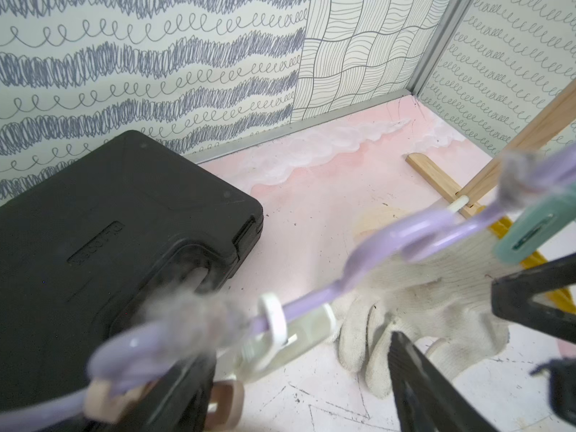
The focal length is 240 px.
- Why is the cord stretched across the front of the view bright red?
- It's not red; it's light purple.
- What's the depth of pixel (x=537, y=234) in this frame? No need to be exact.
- About 12 centimeters from the camera.
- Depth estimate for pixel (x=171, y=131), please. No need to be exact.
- 34 centimeters or so.
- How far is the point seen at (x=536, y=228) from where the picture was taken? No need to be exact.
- It's about 12 centimeters away.
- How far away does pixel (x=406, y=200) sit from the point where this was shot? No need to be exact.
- Depth: 38 centimeters.
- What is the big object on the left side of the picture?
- It's a black hard plastic case with a handle.
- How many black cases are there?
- Just one.
